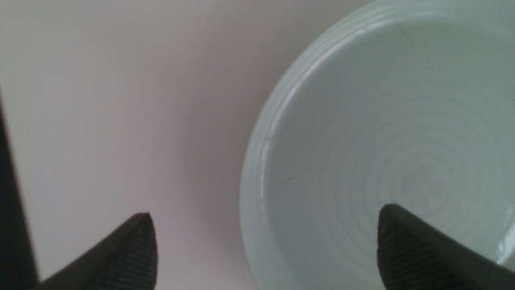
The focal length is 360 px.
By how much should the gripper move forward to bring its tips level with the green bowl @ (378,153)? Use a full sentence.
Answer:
In the pointing direction, the distance still to close between the jaws and the green bowl @ (378,153) is 7.0cm.
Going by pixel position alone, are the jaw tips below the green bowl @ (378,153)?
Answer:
Yes.
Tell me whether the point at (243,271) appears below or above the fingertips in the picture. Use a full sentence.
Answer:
The point at (243,271) appears below the fingertips in the picture.
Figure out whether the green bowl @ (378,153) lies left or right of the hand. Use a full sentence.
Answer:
In the photo, the green bowl @ (378,153) is found to the right of the gripper.
